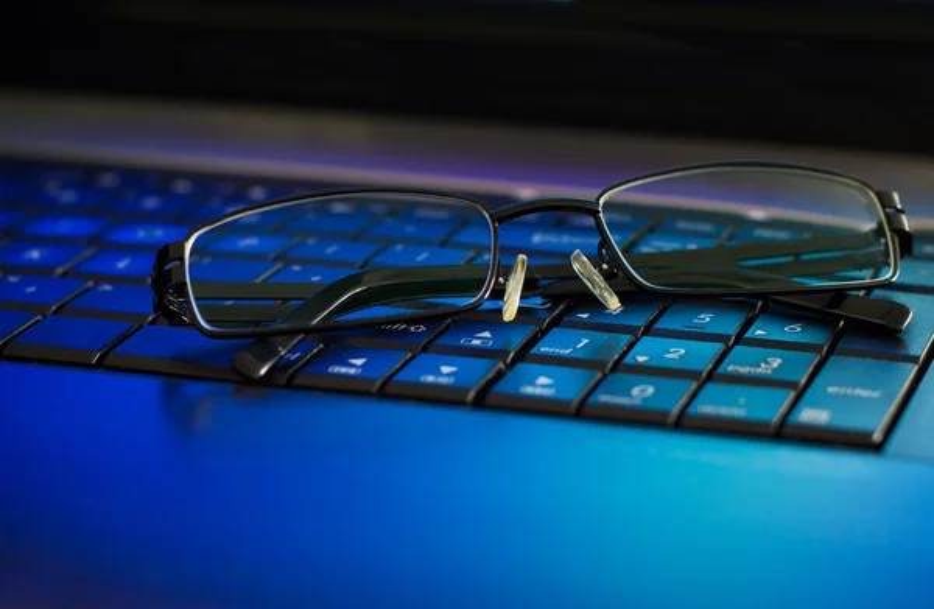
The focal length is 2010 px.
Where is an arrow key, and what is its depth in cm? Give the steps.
Position in the image: (444, 377)
Edges: (386, 387), (502, 368)
Apparent size = √((502 − 386)² + (387 − 368)²) = 118 px
Real size ≈ 1.8 cm
Depth = focal length × real size ÷ apparent size = 2010 × 1.8 ÷ 118 = 30.7 cm
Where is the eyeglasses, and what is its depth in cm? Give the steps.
Position in the image: (470, 268)
Edges: (153, 281), (906, 231)
Apparent size = √((906 − 153)² + (281 − 231)²) = 755 px
Real size ≈ 13.6 cm
Depth = focal length × real size ÷ apparent size = 2010 × 13.6 ÷ 755 = 36.2 cm
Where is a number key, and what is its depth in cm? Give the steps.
Position in the image: (639, 397)
Edges: (584, 404), (690, 391)
Apparent size = √((690 − 584)² + (404 − 391)²) = 107 px
Real size ≈ 1.6 cm
Depth = focal length × real size ÷ apparent size = 2010 × 1.6 ÷ 107 = 30.1 cm
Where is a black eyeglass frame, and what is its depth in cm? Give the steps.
Position in the image: (182, 304)
Edges: (158, 279), (905, 217)
Apparent size = √((905 − 158)² + (279 − 217)²) = 750 px
Real size ≈ 12.4 cm
Depth = focal length × real size ÷ apparent size = 2010 × 12.4 ÷ 750 = 33.2 cm
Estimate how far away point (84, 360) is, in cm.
32.8
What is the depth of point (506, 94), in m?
0.44
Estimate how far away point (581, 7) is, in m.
0.43
